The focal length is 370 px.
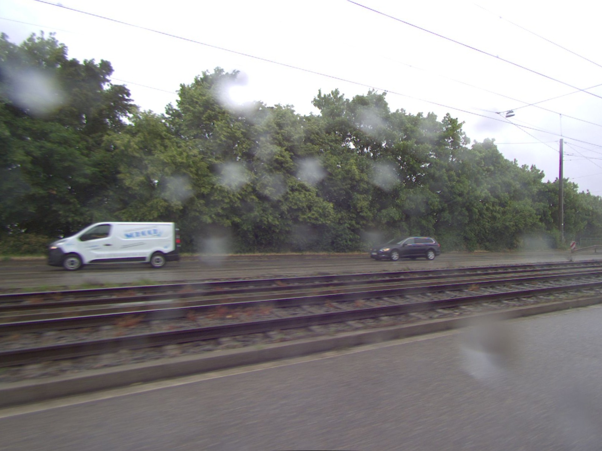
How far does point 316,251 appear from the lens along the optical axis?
27.4 meters

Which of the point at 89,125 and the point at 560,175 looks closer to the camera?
the point at 89,125

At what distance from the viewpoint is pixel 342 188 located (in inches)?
1124

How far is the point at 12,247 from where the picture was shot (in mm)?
20302

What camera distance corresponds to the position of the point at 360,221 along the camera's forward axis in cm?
2887

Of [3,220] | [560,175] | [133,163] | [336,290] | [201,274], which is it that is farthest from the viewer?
[560,175]

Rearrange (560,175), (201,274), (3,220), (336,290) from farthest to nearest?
(560,175)
(3,220)
(201,274)
(336,290)

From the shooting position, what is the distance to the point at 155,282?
8.88 metres

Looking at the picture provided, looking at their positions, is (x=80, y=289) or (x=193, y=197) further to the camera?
(x=193, y=197)

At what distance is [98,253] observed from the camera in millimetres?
15427

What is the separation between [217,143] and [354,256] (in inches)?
513

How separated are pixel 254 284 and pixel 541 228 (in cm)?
4194

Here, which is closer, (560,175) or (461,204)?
(461,204)

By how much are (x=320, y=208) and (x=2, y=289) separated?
19845 millimetres

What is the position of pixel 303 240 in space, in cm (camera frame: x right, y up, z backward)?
(20, -108, -2728)

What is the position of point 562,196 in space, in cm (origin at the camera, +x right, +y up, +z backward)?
(3398, 360, -4650)

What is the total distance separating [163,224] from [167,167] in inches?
246

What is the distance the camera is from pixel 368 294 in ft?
26.0

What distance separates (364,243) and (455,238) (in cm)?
955

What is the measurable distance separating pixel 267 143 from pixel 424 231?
15.0m

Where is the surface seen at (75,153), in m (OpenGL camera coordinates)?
(-12.06, 3.69, -20.56)

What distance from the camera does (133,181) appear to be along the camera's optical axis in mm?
21257

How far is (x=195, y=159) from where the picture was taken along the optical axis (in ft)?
74.6
